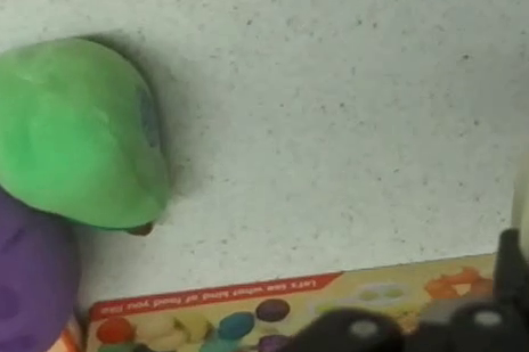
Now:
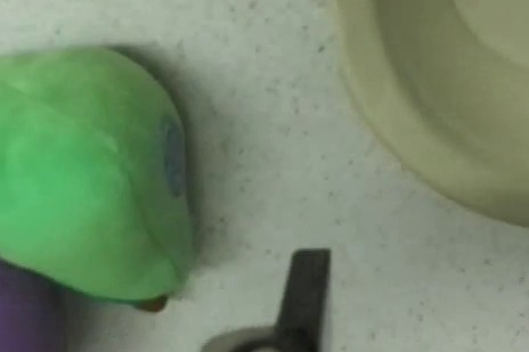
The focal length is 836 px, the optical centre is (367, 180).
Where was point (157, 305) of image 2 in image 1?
[146, 230]
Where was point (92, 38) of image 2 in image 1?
[71, 31]
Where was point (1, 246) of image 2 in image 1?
[29, 197]
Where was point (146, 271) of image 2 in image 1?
[137, 205]
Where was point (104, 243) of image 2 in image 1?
[106, 187]
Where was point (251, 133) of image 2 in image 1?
[203, 91]
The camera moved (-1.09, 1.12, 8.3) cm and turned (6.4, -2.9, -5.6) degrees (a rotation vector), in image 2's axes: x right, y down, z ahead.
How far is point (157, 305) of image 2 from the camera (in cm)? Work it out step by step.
In image 1: (146, 230)
Lens distortion: small
With the camera's turn undone = (146, 230) rotated by (-6.4, 2.9, 5.6) degrees = (180, 304)
Parallax in x = 180 - 157 = 23 px
Pixels from centre = 180 - 367 = -187 px
Depth = (focal length * move right - pixels from centre * move ahead) / parallax = (836 * (-1.09) - (-187) * 8.3) / 23 = (-911.24 - (-1552.1)) / 23 = 640.86 / 23 = 27.9 cm
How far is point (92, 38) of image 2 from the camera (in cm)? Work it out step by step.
In image 1: (71, 31)
Lens distortion: small
With the camera's turn undone = (71, 31) rotated by (-6.4, 2.9, 5.6) degrees = (133, 102)
Parallax in y = 102 - 38 = 64 px
Pixels from centre = 102 - 180 = -78 px
Depth = (focal length * move down - pixels from centre * move ahead) / parallax = (836 * 1.12 - (-78) * 8.3) / 64 = (936.32 - (-647.4)) / 64 = 1583.72 / 64 = 24.7 cm
